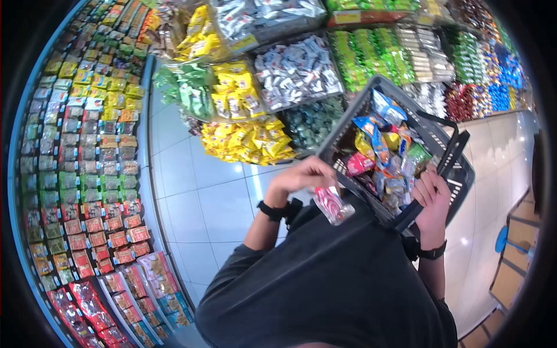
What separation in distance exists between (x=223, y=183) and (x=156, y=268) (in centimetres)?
138.2

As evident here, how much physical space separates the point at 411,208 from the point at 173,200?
2.170 m

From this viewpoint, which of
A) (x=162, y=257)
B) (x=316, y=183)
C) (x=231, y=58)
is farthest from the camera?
(x=162, y=257)

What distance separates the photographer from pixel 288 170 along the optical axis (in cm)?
36.8

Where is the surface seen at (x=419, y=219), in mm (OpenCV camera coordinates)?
(296, 91, 262)

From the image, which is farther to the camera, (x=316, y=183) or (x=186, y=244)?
(x=186, y=244)

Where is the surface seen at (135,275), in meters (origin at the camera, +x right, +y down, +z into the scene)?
(-1.522, 1.117, 1.293)

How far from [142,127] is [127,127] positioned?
264 millimetres

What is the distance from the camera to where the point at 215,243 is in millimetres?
1723

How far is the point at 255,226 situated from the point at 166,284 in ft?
7.101

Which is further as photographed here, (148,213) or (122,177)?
(148,213)

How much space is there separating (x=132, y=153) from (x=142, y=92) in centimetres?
93.1

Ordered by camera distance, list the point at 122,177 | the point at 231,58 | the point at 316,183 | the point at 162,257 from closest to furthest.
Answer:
the point at 316,183
the point at 231,58
the point at 122,177
the point at 162,257

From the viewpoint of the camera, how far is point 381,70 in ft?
1.519

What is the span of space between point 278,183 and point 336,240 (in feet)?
0.545

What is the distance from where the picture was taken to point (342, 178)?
0.464 m

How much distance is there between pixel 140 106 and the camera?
1835mm

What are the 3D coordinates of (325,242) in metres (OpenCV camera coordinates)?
(0.096, 0.124, 0.297)

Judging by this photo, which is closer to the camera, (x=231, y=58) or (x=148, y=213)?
(x=231, y=58)

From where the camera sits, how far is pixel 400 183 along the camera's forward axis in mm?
445

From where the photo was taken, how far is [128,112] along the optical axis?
1.623 meters

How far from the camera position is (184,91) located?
0.662 m

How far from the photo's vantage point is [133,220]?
1.595 metres
